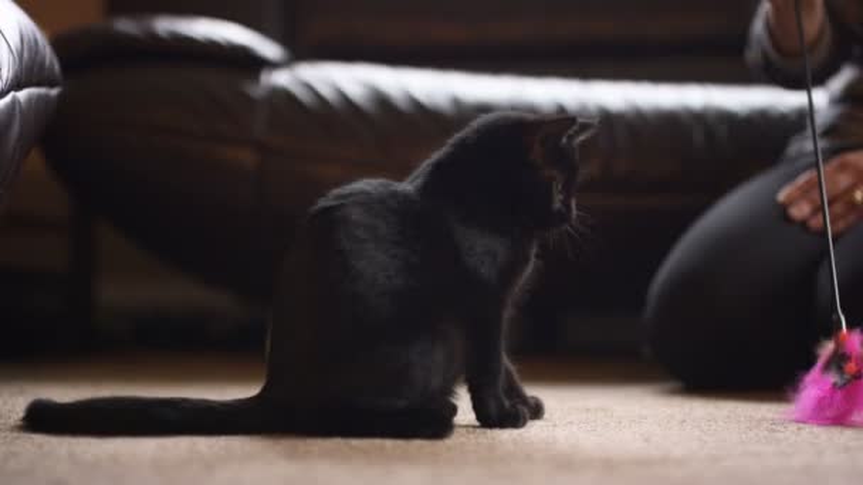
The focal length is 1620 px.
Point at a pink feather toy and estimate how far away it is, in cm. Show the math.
Pixel: (833, 385)
Opposite edges: (818, 423), (855, 329)
Size in the image = √((855 - 818)² + (423 - 329)²) = 101 px
Actual size ≈ 8.4 cm
Depth = focal length · actual size / size in the image = 1620 · 8.4 / 101 = 134.7 cm
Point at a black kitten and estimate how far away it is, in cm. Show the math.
Pixel: (389, 301)
Opposite edges: (31, 428), (589, 131)
Size in the image = √((589 - 31)² + (428 - 131)²) = 632 px
Actual size ≈ 51.0 cm
Depth = focal length · actual size / size in the image = 1620 · 51.0 / 632 = 130.7 cm
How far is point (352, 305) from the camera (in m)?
1.284
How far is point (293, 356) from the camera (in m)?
1.292
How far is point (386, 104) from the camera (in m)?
1.900
